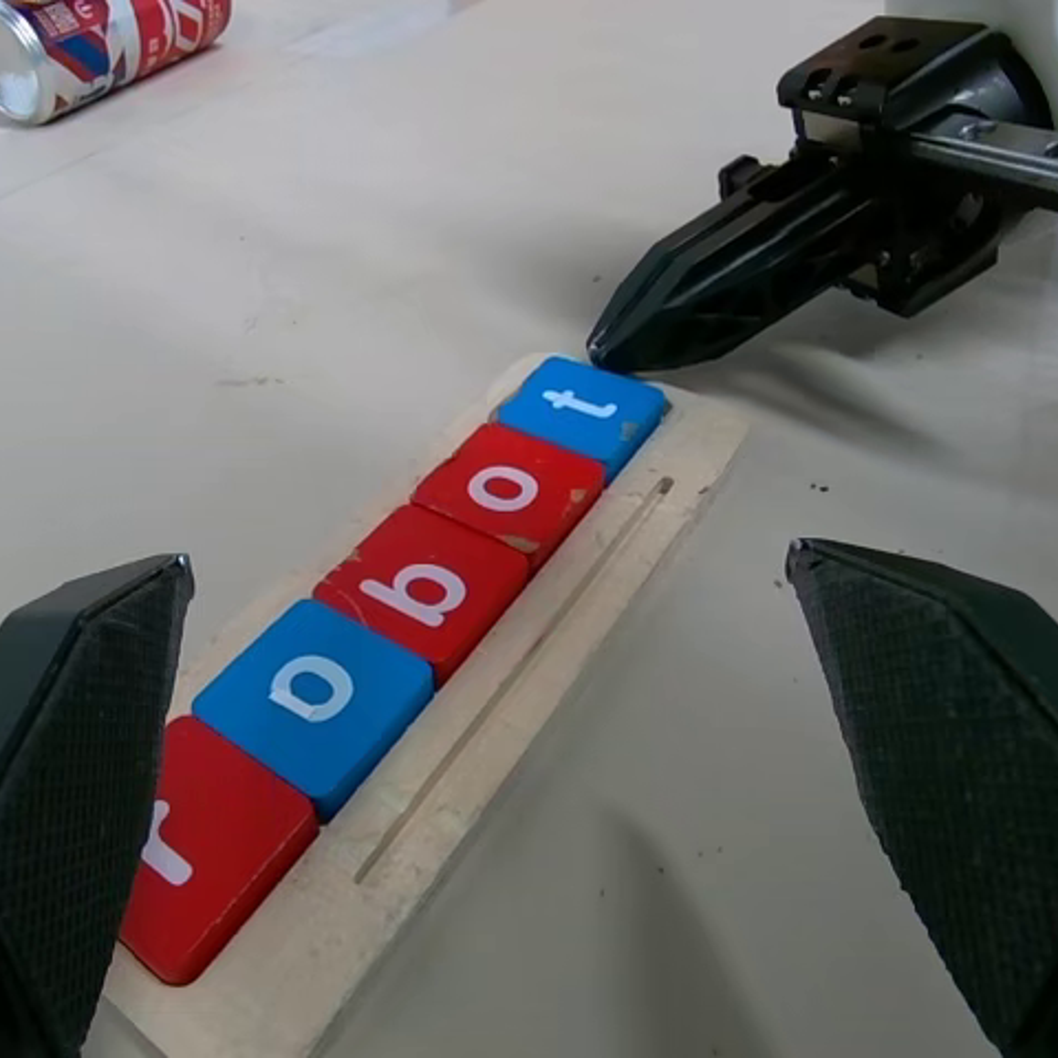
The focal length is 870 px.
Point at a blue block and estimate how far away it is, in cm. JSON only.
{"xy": [320, 695], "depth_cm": 14.8}
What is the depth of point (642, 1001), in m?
0.12
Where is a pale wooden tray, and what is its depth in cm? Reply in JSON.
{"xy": [267, 1001], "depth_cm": 11.8}
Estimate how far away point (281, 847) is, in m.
0.13
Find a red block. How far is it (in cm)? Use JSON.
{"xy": [232, 825], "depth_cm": 13.1}
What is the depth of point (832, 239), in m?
0.20
